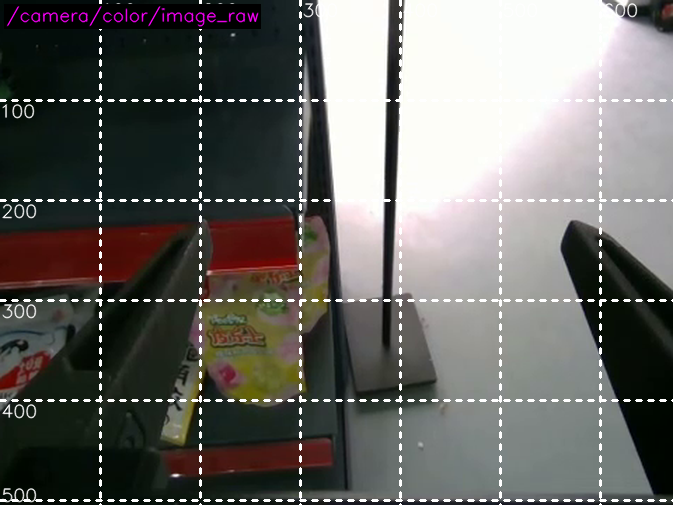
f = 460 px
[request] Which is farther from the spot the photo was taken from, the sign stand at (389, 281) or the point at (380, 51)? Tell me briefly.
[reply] the point at (380, 51)
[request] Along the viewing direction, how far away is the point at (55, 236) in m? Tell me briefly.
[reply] Roughly 0.32 m from the viewpoint.
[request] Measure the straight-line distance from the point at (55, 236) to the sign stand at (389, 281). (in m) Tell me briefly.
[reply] About 0.82 m, straight-line.
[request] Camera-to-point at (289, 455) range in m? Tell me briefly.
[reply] Depth: 0.63 m.
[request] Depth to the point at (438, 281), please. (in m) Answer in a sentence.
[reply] I'd say 1.39 m.
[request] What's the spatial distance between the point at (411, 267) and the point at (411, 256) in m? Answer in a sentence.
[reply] I get 0.04 m.
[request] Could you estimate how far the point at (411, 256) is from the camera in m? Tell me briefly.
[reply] Close to 1.45 m.
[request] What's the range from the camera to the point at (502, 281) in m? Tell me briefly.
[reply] Looks like 1.37 m.
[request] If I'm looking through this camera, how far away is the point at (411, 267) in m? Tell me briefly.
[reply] 1.42 m or so.
